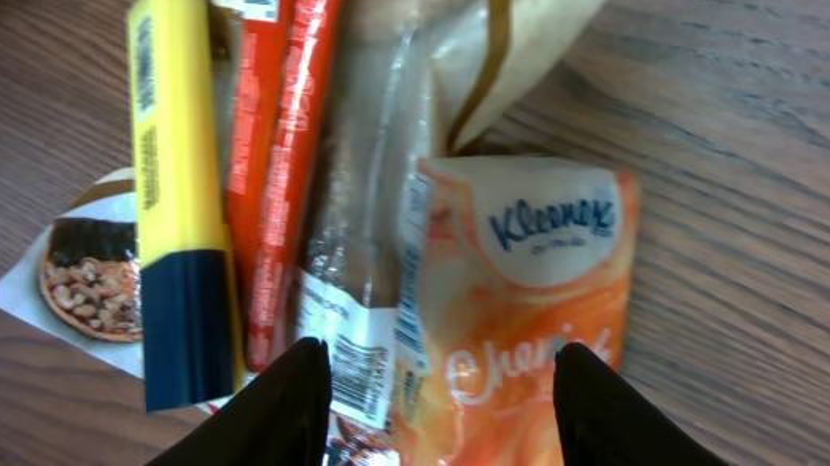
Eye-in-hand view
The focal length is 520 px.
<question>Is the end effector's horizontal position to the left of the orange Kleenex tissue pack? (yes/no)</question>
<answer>yes</answer>
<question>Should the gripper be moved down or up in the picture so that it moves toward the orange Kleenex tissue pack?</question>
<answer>up</answer>
